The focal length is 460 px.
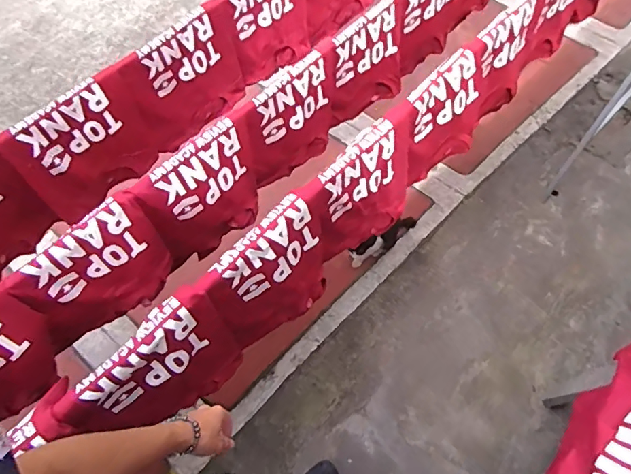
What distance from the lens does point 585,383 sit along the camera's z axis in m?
1.393

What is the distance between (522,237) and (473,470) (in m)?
0.801

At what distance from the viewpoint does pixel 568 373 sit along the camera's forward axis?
1498 mm

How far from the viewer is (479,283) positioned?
1.549 m

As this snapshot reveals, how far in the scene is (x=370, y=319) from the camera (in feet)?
4.919

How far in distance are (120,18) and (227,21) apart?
1.225 meters

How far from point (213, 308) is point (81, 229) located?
0.323 metres

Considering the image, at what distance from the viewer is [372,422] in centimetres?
134.3

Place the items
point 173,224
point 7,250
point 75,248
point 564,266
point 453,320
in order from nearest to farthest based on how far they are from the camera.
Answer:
point 75,248 → point 173,224 → point 7,250 → point 453,320 → point 564,266

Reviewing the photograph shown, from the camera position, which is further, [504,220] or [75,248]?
[504,220]

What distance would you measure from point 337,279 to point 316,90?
0.613 meters

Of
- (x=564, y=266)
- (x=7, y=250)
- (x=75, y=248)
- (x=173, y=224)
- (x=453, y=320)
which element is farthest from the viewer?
(x=564, y=266)

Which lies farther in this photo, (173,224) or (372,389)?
(372,389)

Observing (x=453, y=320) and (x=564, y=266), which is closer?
(x=453, y=320)

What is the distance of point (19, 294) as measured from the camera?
0.935 meters

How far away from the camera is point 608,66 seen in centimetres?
208.9

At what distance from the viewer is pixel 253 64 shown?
1534mm

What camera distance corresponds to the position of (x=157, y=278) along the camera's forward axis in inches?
47.64

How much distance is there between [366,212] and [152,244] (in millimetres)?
534

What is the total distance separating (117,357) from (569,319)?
1378 mm

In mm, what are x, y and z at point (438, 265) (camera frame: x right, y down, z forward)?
(418, 98, 1574)

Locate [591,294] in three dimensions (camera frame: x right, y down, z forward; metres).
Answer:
(0.942, 0.196, 1.588)

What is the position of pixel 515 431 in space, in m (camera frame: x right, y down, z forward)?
(0.587, 0.571, 1.368)
